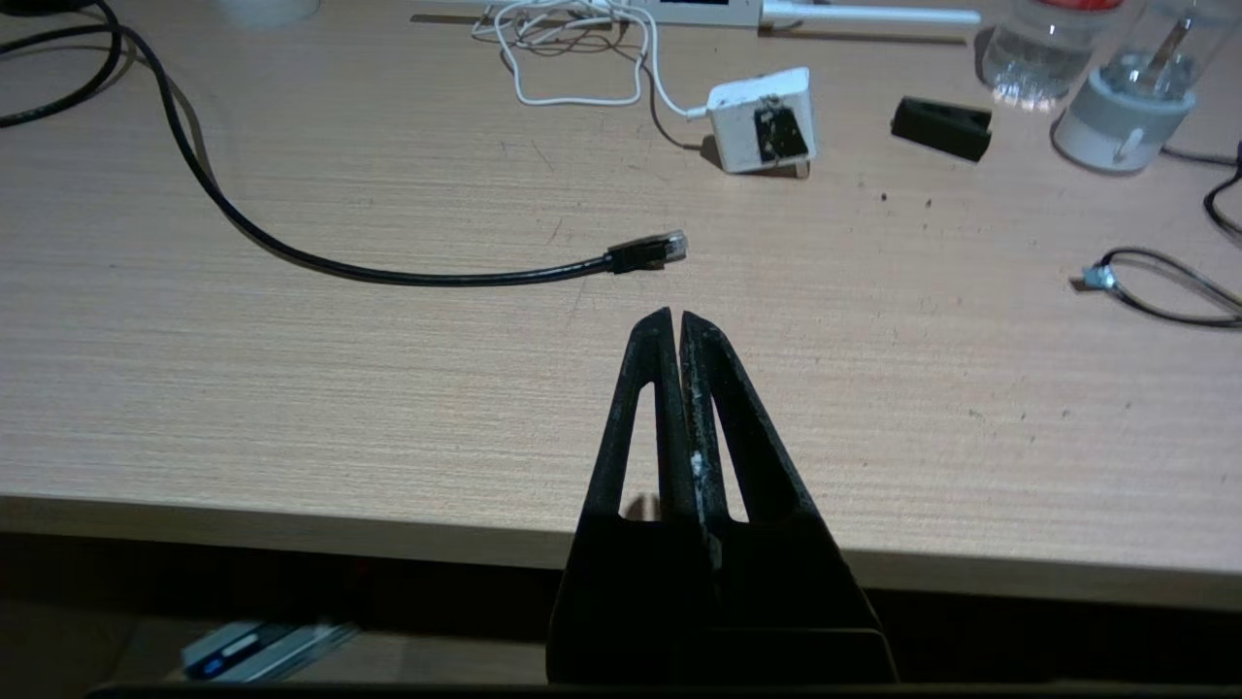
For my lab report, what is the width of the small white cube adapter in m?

0.061 m

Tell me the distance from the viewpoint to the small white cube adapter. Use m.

0.387 m

